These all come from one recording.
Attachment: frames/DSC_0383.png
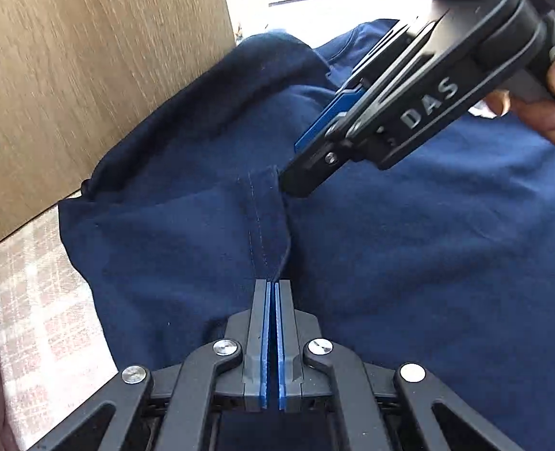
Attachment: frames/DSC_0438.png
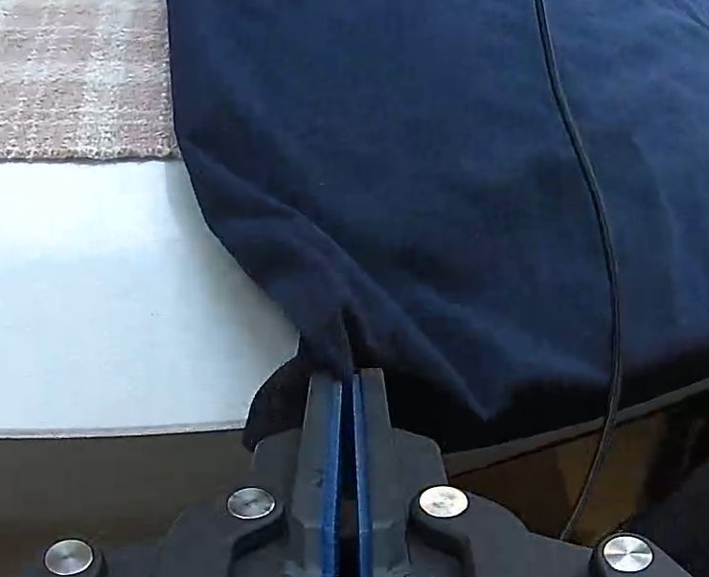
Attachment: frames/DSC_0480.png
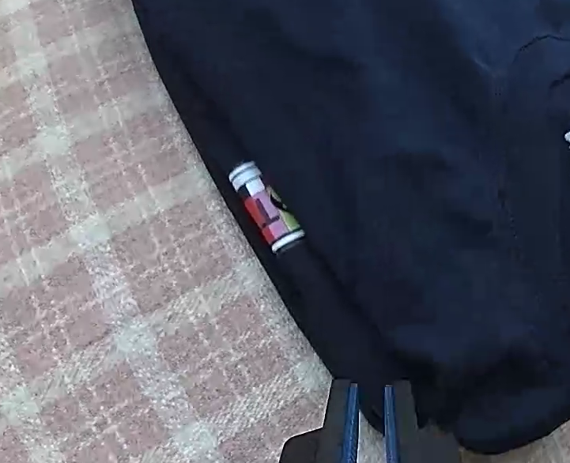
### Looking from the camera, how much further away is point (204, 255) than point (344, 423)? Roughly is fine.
70 millimeters

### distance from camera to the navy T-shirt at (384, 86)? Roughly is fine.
166 millimeters

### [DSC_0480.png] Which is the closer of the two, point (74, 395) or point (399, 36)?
point (74, 395)

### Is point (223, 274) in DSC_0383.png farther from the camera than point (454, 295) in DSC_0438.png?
nope

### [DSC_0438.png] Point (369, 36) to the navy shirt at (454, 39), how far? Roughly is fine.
41 millimeters

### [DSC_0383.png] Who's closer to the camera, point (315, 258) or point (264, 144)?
point (315, 258)

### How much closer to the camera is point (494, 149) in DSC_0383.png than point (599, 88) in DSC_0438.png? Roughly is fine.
78 millimeters

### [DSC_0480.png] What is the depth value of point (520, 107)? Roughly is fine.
168 millimeters

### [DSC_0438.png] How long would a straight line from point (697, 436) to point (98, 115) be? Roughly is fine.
863 millimeters

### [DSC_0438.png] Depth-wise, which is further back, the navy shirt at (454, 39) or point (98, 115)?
the navy shirt at (454, 39)

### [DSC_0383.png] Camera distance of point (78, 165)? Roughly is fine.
185 millimeters

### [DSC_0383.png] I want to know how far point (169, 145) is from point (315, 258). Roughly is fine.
127 millimeters

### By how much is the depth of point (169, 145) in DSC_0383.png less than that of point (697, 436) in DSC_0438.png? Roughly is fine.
549 millimeters

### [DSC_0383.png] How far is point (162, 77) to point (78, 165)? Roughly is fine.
92 millimeters

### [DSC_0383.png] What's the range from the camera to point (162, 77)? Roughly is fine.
183 millimeters

